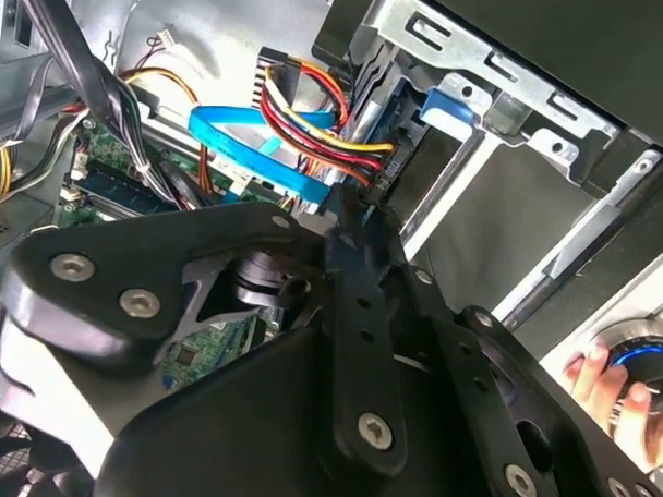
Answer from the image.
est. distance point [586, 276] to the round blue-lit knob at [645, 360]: 28.4 centimetres
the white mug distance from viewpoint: not in frame
